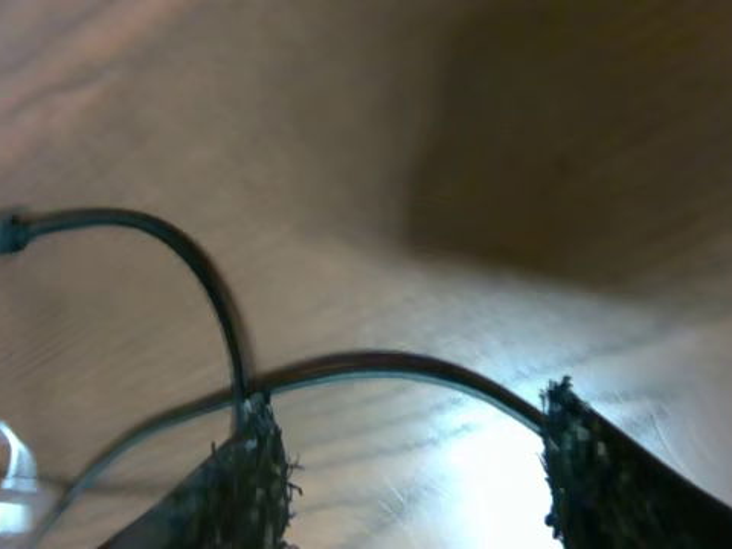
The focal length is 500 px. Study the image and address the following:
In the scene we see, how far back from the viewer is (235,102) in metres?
0.170

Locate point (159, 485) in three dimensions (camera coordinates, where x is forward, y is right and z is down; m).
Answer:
(0.078, -0.032, 0.033)

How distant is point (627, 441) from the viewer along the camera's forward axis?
0.079 metres

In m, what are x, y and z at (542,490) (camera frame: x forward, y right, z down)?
(0.151, 0.055, 0.068)

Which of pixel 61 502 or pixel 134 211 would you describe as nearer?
pixel 134 211

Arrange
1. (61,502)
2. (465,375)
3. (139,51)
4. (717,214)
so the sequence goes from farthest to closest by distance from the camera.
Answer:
(61,502)
(139,51)
(465,375)
(717,214)

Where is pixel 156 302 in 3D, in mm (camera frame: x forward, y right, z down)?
(193, -79, 11)

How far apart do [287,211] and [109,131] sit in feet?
0.258

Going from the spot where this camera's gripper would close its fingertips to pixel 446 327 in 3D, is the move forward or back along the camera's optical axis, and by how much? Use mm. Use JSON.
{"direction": "forward", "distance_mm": 61}

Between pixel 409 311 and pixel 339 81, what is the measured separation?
7.7cm

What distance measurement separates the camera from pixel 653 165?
0.130 m

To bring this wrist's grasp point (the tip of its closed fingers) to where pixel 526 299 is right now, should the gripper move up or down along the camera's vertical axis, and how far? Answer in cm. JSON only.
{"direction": "up", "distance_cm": 2.7}

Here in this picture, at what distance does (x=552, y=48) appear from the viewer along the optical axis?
13.5 centimetres

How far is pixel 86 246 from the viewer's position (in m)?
0.200

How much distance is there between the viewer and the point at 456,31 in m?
0.143

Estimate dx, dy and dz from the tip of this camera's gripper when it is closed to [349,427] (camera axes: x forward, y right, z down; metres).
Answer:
(0.077, -0.011, 0.018)

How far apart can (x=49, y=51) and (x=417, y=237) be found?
0.159m

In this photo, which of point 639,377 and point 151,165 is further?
point 151,165

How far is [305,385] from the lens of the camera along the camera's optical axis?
0.175 meters

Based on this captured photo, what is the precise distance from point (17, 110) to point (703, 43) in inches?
9.43

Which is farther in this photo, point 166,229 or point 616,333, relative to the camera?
point 166,229

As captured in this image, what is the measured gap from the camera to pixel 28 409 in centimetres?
22.3

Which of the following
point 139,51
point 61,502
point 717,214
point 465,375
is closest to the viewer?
point 717,214

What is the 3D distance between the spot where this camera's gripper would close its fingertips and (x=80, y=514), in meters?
0.052

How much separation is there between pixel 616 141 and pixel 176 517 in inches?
5.32

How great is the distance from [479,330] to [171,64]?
0.140 metres

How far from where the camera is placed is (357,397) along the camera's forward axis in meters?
0.169
